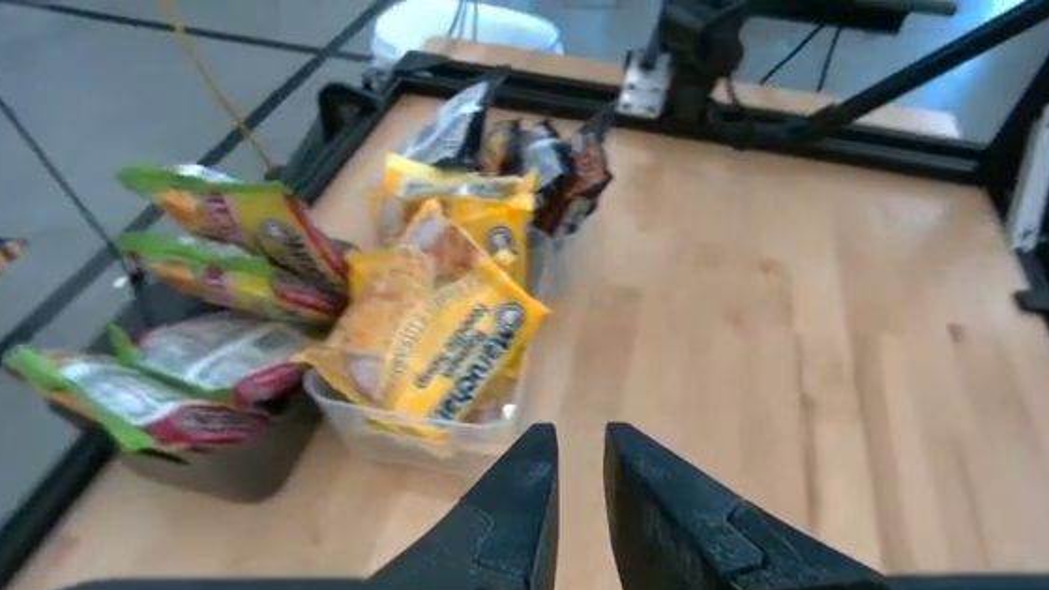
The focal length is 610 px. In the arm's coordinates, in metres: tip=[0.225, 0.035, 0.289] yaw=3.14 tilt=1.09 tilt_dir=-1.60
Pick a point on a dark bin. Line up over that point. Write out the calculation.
Dark bin: pixel (227, 465)
Going straight down, the gripper lands: below the picture
Error right in the picture ≈ -0.193 m
Error up in the picture ≈ 0.141 m
Picture right, in the arm's axes = (cos(yaw), sin(yaw)) = (cos(3.14), sin(3.14)) = (-1.000, 0.002)
Picture up, in the arm's axes = (-sin(yaw), cos(yaw)) = (-0.002, -1.000)
Move = error right × picture right + error up × picture up = -0.193 × (-1.000, 0.002) + 0.141 × (-0.002, -1.000) = (0.193, -0.141) m
Goal = tip + move = (0.225, 0.035) + (0.193, -0.141) = (0.418, -0.106) m
Distance to move = √(0.193² + (-0.141)²) = 0.239 m
Lined up to begin with (within 0.02 m)? 0.239 ≥ 0.02, so no
